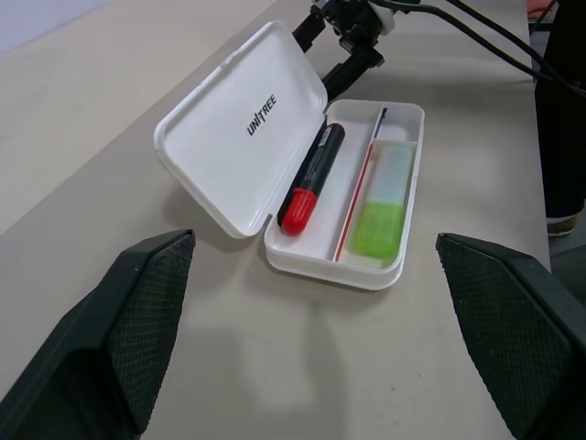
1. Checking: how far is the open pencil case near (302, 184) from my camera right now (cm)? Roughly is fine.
26
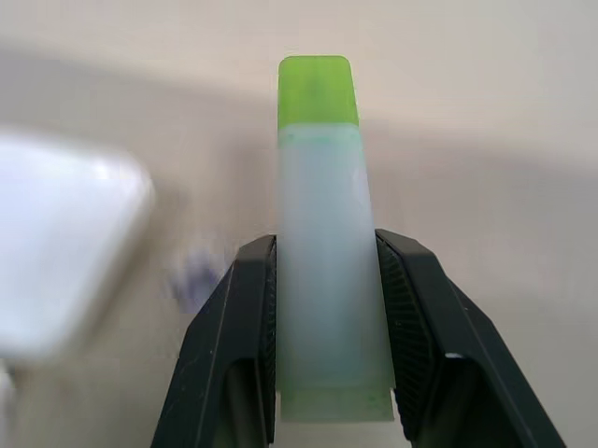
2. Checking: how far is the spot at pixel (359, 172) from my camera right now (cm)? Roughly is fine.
10
